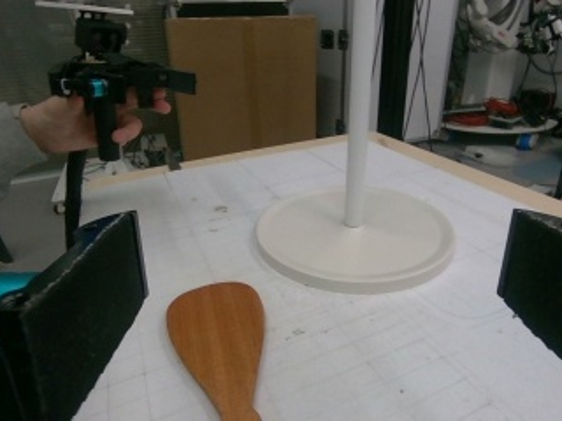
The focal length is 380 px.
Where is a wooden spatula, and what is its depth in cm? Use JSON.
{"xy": [215, 314], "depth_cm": 30.0}
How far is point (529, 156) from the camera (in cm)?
251.7
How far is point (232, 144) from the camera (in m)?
2.002
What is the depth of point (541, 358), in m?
0.252
